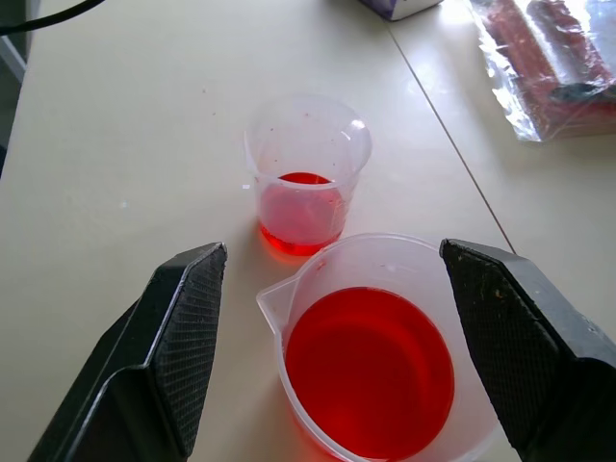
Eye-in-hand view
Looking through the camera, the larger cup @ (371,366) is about 22 cm away.
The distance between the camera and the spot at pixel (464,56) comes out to 43 cm.
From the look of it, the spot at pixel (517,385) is 7 cm from the camera.
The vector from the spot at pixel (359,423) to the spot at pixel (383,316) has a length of 6 cm.
